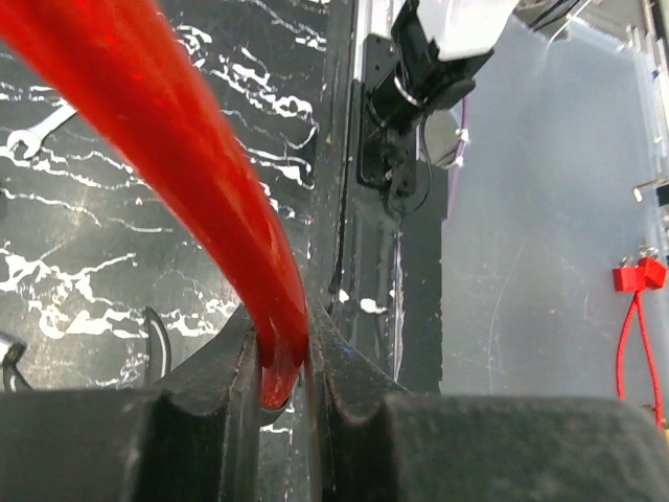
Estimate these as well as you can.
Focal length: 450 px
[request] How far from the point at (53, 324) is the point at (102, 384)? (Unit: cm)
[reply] Roughly 6.0 centimetres.
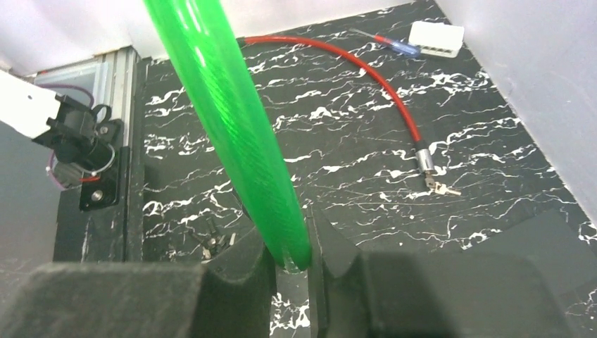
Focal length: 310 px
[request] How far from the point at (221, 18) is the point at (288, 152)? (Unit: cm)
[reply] Roughly 50.8 centimetres.
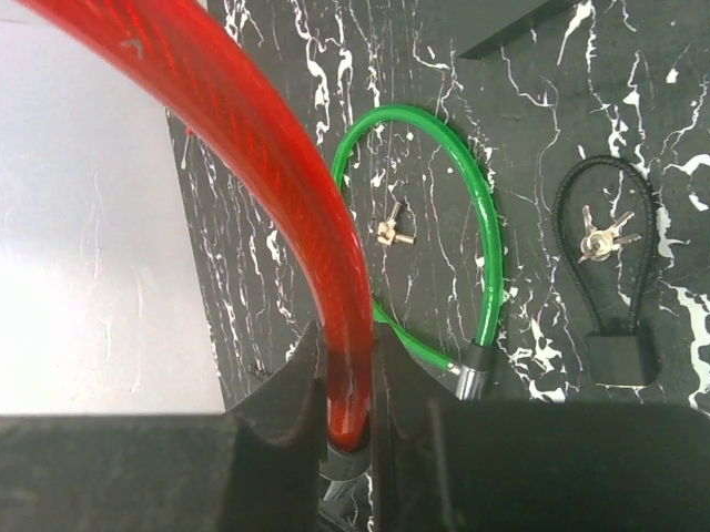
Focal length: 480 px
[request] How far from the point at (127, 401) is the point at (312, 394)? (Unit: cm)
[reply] Roughly 84.0 centimetres.
